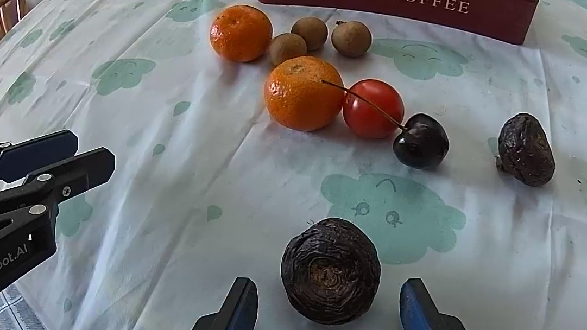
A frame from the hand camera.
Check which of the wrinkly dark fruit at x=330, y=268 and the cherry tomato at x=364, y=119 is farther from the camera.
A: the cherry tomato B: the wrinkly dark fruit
A
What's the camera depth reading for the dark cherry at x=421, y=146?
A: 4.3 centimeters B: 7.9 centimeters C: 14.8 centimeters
C
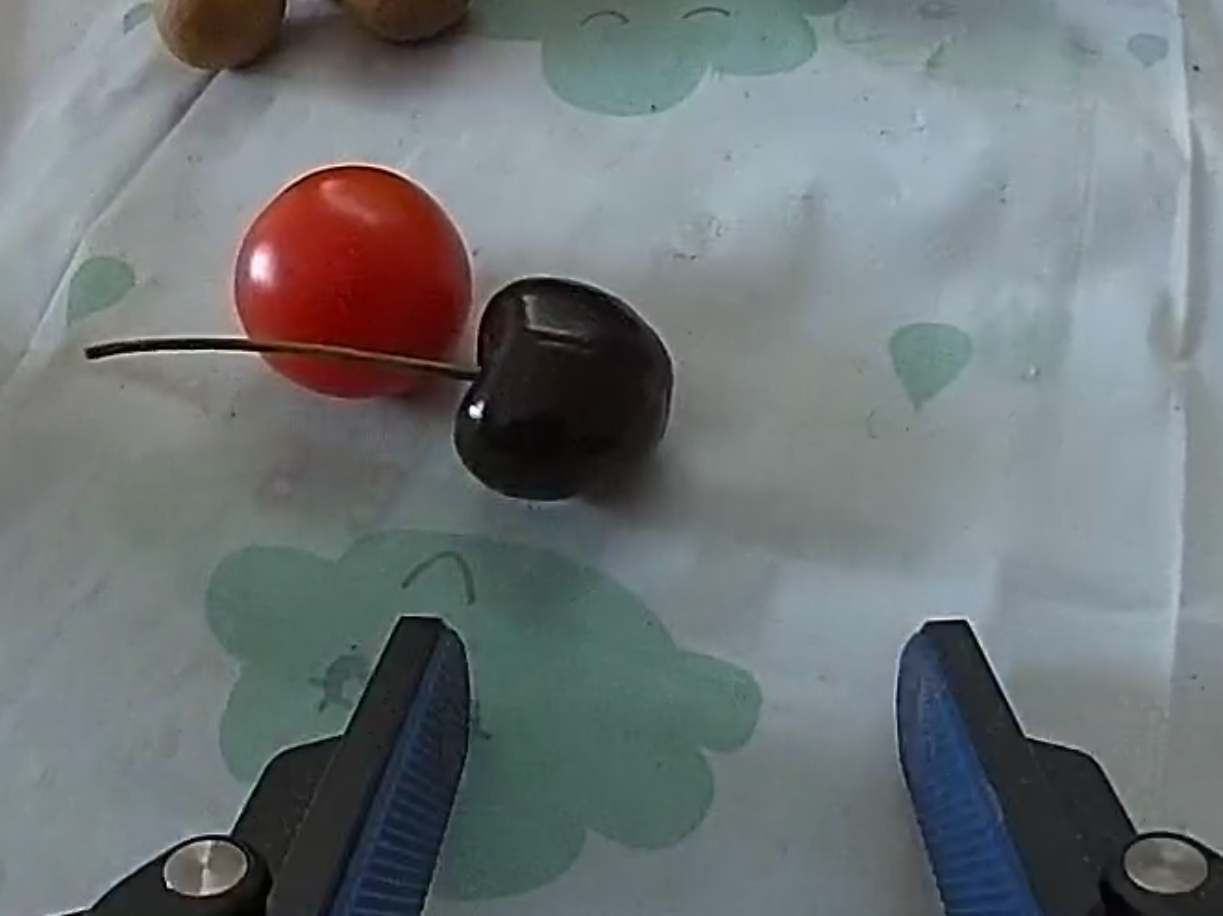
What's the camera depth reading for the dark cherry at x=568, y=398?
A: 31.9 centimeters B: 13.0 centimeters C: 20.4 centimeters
B
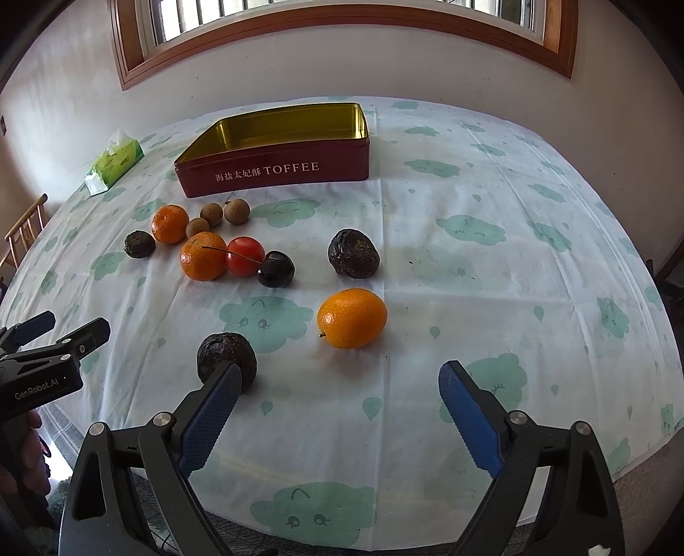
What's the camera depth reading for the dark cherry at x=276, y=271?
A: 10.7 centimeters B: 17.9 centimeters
B
